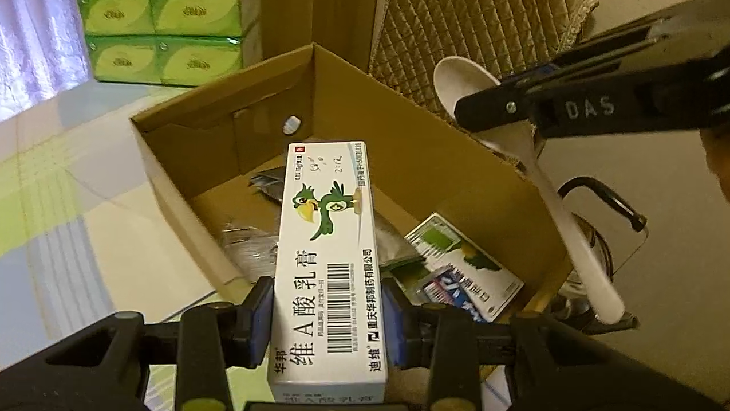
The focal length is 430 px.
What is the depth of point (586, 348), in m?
0.073
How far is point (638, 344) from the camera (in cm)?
73.7
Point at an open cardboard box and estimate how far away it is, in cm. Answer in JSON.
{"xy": [453, 156], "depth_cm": 35.3}
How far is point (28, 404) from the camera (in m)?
0.050
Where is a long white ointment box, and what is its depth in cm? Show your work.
Pixel: (324, 270)
Edge pixels: (275, 272), (379, 272)
Span in pixels = 379 - 275 = 104 px
Physical span ≈ 3.7 cm
Depth = focal length × physical span / span in pixels = 430 × 3.7 / 104 = 15.3 cm
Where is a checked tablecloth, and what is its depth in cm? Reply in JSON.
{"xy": [24, 219], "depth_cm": 40.4}
